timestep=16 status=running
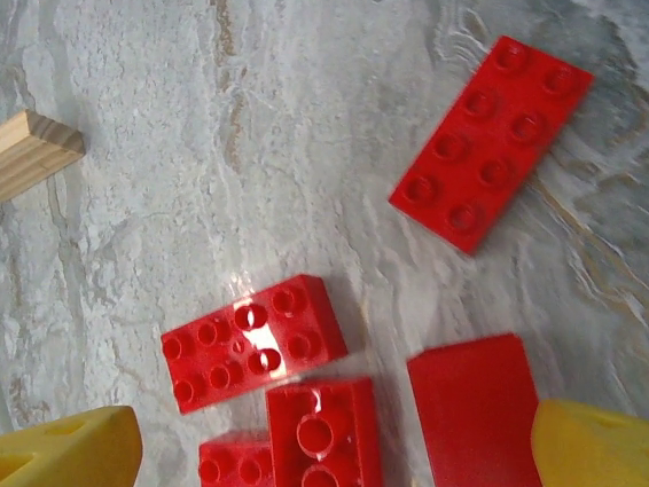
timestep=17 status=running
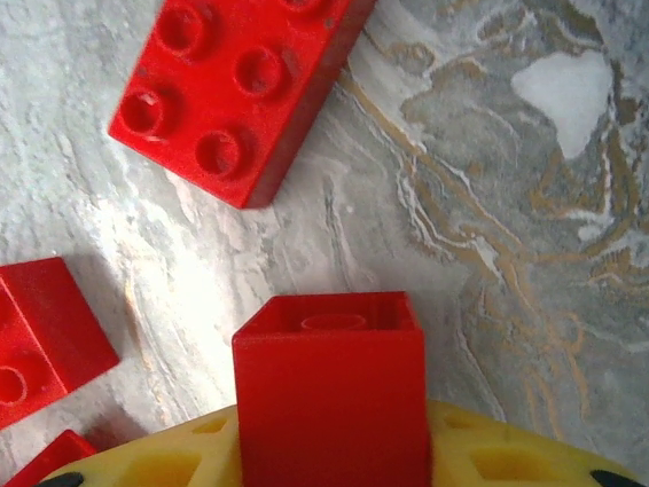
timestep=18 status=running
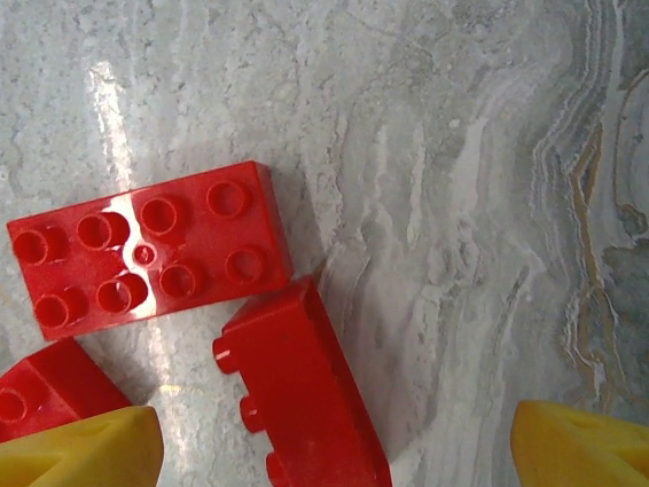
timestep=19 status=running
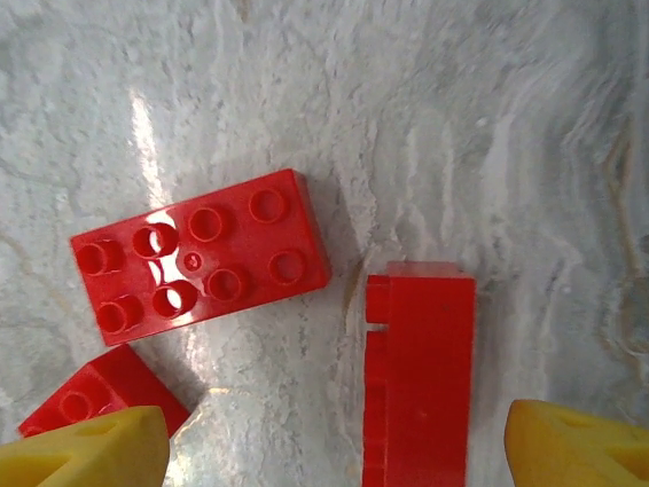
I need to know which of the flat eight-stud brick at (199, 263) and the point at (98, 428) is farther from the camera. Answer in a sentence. The flat eight-stud brick at (199, 263) is the farther one.
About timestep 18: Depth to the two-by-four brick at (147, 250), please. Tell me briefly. 10.9 centimeters, roughly.
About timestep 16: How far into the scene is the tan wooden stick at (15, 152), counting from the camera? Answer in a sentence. I'd estimate 20.7 centimeters.
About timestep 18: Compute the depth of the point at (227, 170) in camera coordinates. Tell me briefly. Roughly 10.6 centimeters from the viewpoint.
